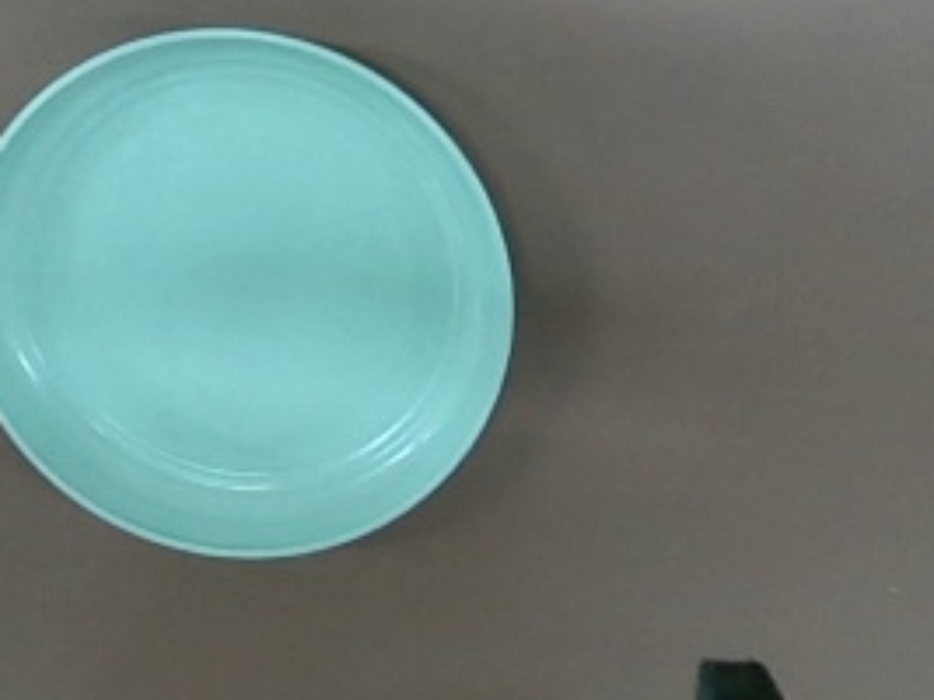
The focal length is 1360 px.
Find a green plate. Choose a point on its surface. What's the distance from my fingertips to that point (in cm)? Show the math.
Where the fingertips would meet: at (299, 692), depth ≈ 16.4 cm
Green plate: at (239, 288), depth ≈ 49.2 cm
Forward = object depth - fingertip depth = 49.2 - 16.4 = 32.8 cm
Right of the fingertips ≈ -4.2 cm
Down from the fingertips ≈ -2.3 cm
Total distance = √(forward² + right² + down²) = √(32.8² + (-4.2)² + (-2.3)²) = 33.1 cm
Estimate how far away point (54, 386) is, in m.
0.50
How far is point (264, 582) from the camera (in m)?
0.53
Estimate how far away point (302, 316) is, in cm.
49.2
